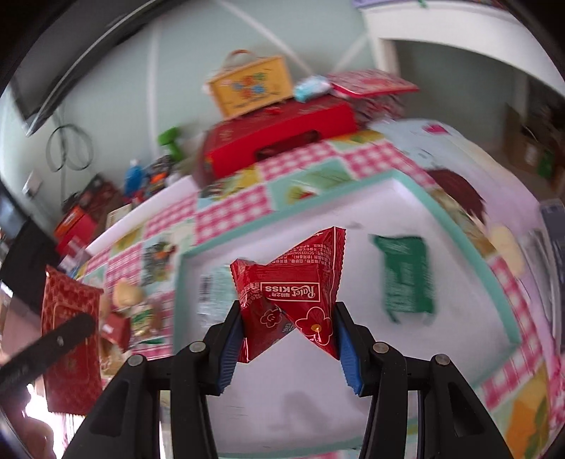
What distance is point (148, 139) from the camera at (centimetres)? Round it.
54 centimetres
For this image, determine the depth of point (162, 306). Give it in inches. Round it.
10 inches
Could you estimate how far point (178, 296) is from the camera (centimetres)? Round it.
22 centimetres
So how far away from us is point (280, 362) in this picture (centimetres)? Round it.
17 centimetres
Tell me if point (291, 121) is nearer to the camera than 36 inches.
yes
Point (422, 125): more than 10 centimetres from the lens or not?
yes
